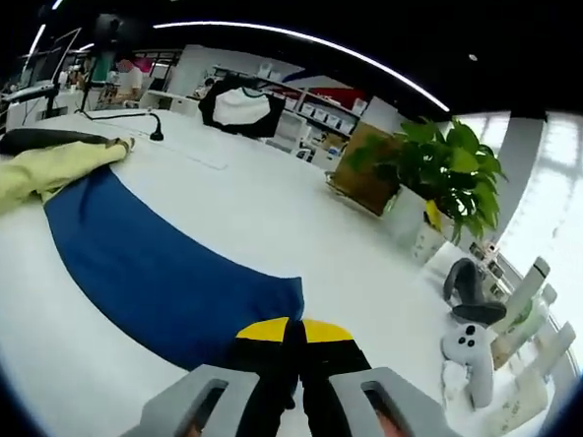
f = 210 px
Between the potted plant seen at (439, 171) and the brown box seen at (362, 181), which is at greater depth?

It's the brown box.

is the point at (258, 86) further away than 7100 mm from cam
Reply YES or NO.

NO

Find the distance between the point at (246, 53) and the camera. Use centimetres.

I'd say 413.2 cm.

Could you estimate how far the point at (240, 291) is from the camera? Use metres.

Somewhere near 0.136 m.

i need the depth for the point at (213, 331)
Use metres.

It's 0.105 m away.

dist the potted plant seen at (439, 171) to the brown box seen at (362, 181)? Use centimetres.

approx 29.6 cm

